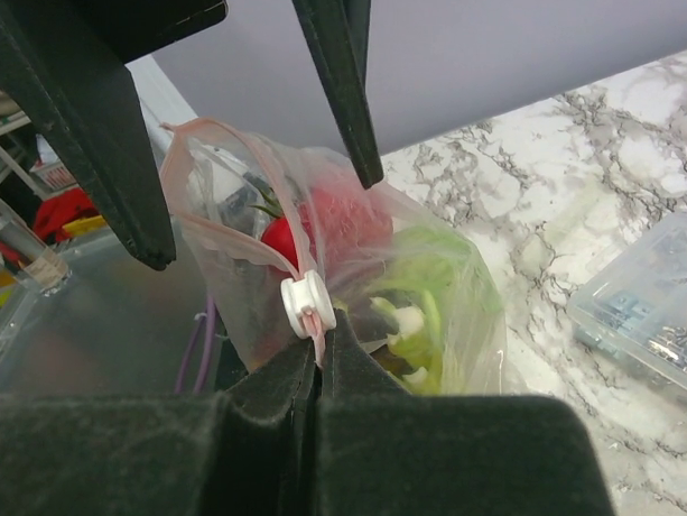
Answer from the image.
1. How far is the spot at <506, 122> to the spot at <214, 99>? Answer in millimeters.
430 mm
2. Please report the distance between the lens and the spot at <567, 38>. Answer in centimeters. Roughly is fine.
64 cm
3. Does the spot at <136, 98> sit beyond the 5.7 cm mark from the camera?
Yes
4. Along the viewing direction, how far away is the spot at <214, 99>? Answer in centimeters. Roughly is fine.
66 cm
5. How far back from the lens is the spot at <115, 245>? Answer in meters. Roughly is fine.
0.77 m
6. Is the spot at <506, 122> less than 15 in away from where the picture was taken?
No
